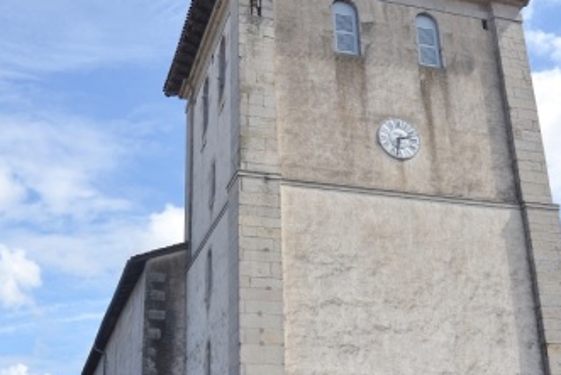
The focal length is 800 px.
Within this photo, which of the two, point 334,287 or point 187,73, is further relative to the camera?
point 187,73

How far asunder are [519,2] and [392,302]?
953 centimetres

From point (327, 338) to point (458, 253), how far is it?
384 centimetres

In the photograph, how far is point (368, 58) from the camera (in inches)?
778

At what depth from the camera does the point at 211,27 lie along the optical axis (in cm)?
2263

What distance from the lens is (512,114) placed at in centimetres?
2009

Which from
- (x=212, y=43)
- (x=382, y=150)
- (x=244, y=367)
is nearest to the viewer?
(x=244, y=367)

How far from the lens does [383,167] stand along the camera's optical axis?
18.6 meters

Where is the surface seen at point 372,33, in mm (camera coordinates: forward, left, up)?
(20159, -2278, 3840)

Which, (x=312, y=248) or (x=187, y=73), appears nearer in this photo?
(x=312, y=248)

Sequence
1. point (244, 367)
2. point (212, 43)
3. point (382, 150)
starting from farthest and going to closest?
point (212, 43), point (382, 150), point (244, 367)

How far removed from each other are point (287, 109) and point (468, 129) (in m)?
4.61

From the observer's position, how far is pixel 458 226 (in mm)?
18487

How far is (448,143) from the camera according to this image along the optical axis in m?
19.4

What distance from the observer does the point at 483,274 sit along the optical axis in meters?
18.2

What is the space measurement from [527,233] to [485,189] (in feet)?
4.66

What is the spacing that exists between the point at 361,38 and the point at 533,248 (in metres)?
6.54

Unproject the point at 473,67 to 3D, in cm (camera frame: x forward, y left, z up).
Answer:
(2062, -492, 306)

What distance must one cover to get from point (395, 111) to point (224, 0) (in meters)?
5.47

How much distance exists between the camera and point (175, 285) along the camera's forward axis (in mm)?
22454

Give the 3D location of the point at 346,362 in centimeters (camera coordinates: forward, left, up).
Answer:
(1651, -138, -363)

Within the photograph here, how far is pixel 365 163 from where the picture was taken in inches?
730

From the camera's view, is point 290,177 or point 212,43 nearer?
point 290,177
